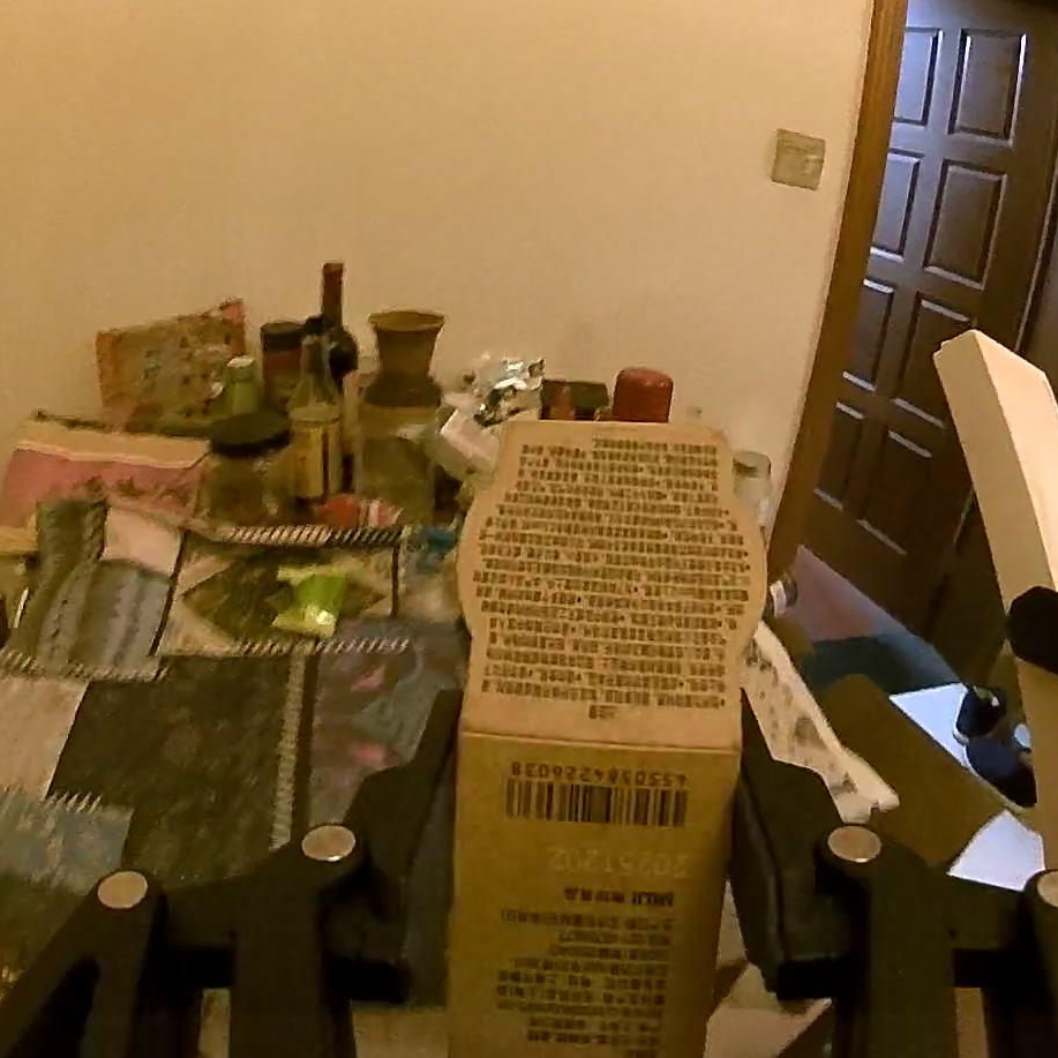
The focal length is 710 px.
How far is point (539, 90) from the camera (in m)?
0.83
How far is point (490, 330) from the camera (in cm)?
99.5
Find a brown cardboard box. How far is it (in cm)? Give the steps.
Position in the image: (603, 711)
Edge pixels: (458, 734), (739, 757)
Apparent size = sqrt((739 - 458)^2 + (757 - 734)^2) = 282 px
True size ≈ 4.1 cm
Distance = focal length * true size / apparent size = 710 * 4.1 / 282 = 10.3 cm
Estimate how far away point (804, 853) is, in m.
0.08
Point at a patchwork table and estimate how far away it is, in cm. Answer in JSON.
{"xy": [154, 711], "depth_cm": 48.5}
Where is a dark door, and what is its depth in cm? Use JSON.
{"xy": [960, 248], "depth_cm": 161.9}
